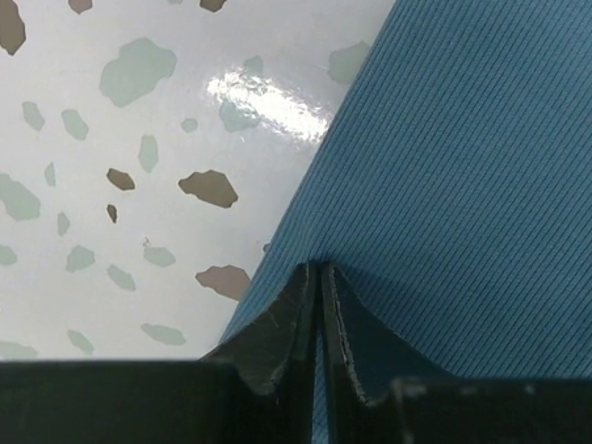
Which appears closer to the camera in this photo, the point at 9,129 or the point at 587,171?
the point at 587,171

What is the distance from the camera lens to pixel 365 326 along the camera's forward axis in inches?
3.78

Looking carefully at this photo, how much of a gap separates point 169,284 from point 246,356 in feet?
0.320

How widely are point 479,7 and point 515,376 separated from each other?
0.109 m

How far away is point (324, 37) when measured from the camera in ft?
0.435

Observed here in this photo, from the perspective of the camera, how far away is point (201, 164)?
156mm

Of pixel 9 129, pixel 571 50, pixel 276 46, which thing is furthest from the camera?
pixel 9 129

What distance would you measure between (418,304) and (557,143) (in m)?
0.057

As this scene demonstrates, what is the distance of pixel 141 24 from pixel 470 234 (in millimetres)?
110

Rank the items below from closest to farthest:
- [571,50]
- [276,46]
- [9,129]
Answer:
[571,50] < [276,46] < [9,129]

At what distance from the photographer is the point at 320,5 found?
13.1 centimetres

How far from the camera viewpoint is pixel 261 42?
0.455 ft

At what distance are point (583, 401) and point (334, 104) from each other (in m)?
0.114

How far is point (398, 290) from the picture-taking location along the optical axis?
0.482 ft

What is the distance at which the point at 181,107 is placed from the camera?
0.152 metres

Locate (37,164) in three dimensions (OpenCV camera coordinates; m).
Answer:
(-0.087, -0.019, 0.177)

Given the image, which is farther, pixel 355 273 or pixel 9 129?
pixel 9 129

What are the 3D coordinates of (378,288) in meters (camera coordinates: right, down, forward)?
(0.024, 0.019, 0.149)

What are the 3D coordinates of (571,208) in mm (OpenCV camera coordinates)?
(69, -3, 126)

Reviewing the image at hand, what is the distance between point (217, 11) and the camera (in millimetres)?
140

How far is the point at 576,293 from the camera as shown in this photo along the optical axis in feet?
0.428

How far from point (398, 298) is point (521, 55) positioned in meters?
0.072

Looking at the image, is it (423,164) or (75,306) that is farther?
(75,306)
